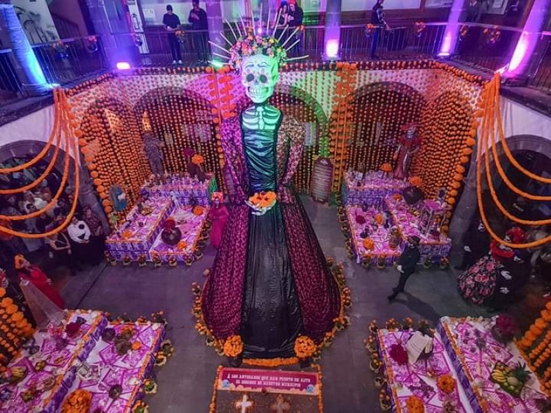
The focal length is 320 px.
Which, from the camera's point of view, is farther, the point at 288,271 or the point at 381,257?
the point at 381,257

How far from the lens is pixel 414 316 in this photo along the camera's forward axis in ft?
20.2

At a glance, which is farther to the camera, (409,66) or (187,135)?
(187,135)

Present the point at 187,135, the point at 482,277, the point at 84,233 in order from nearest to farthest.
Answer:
the point at 482,277, the point at 84,233, the point at 187,135

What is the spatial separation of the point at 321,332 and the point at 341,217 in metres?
4.13

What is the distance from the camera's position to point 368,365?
5.32 metres

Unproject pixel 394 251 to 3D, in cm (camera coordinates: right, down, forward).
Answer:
(273, 103, 732)

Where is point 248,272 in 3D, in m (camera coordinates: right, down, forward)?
(-0.40, 0.99, 4.78)

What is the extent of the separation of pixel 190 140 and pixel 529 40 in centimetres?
811

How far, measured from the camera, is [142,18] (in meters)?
11.2

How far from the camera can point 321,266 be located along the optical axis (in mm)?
5336

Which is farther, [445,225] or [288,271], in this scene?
[445,225]

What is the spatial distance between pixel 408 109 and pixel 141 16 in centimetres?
952

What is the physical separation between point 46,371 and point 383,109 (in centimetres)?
916

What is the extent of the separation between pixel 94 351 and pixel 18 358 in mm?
1054

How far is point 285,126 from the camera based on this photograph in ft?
13.5

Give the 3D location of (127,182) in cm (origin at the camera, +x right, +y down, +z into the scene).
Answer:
(-410, -68, 886)

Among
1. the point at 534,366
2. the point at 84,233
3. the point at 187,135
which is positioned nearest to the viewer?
the point at 534,366

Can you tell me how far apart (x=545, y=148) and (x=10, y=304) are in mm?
8471

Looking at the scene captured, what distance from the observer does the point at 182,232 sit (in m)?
8.23

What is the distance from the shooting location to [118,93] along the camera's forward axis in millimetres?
8680

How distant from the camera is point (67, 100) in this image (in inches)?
270

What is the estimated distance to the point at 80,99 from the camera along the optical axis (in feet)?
24.0
